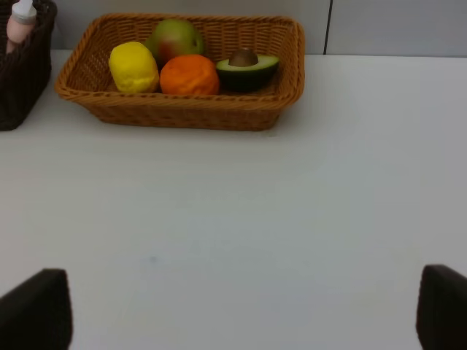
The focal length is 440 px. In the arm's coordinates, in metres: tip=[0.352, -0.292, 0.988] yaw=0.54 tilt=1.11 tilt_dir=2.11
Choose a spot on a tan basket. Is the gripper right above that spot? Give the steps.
Tan basket: pixel (183, 112)
Where the gripper would land: below the picture
Gap right in the picture ≈ -0.064 m
Gap up in the picture ≈ 0.353 m
Picture right, in the arm's axes = (cos(yaw), sin(yaw)) = (cos(0.54), sin(0.54)) = (0.858, 0.514)
Picture up, in the arm's axes = (-sin(yaw), cos(yaw)) = (-0.514, 0.858)
Move = gap right × picture right + gap up × picture up = -0.064 × (0.858, 0.514) + 0.353 × (-0.514, 0.858) = (-0.236, 0.270) m
Target = tip + move = (0.352, -0.292) + (-0.236, 0.270) = (0.116, -0.022) m
Distance to move = √((-0.236)² + 0.270²) = 0.359 m
Lined up (within 0.02 m)? 0.359 ≥ 0.02, so no
